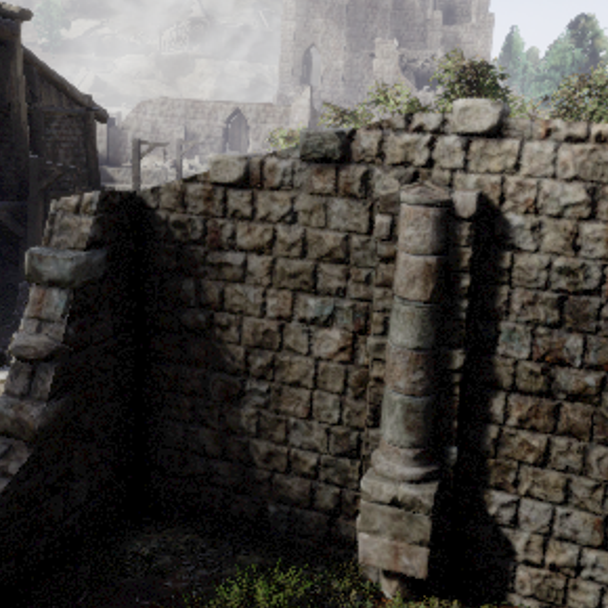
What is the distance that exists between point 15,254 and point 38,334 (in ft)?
49.6

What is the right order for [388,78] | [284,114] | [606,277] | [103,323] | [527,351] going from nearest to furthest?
1. [606,277]
2. [527,351]
3. [103,323]
4. [284,114]
5. [388,78]

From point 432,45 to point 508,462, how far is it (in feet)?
199

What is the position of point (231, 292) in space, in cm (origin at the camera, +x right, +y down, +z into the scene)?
(-101, -22, 1027)

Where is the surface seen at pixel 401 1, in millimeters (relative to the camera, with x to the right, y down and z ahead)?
(9576, -29470, 61926)

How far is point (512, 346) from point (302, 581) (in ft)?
13.7

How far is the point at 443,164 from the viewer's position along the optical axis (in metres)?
8.51

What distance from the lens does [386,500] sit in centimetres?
898

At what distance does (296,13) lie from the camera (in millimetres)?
63658

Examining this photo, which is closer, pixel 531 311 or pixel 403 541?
pixel 531 311

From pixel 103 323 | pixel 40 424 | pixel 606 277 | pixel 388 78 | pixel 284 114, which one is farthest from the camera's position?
pixel 388 78

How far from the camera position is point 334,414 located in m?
9.98

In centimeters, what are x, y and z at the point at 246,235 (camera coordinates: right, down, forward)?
(-78, -104, 997)

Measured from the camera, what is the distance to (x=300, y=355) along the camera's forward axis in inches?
394

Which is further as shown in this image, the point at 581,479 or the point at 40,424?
the point at 40,424

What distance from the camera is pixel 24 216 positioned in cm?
2113

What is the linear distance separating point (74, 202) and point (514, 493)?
7372 mm

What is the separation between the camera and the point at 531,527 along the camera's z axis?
9046 millimetres

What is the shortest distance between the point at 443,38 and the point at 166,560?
61.7 m

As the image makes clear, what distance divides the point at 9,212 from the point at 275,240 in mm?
14186

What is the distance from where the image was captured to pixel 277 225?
9.72m

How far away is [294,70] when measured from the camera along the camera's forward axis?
213 feet

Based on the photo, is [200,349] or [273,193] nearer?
[273,193]
